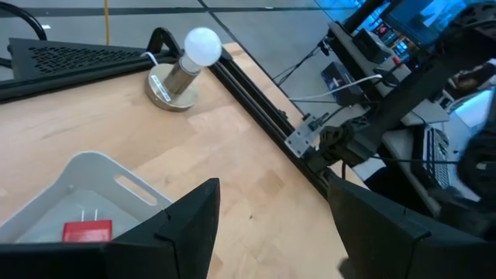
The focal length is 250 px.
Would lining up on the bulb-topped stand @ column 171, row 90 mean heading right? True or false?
false
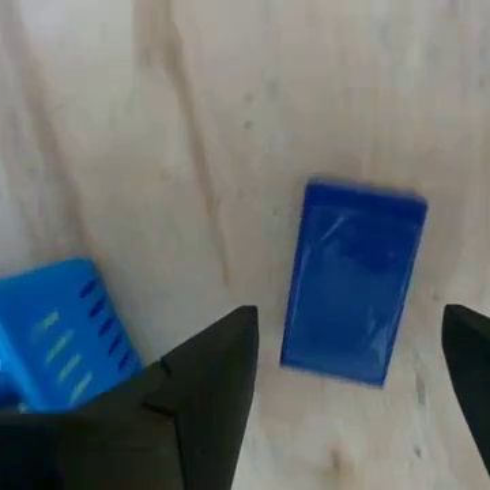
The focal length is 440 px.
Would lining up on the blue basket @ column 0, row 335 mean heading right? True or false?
false
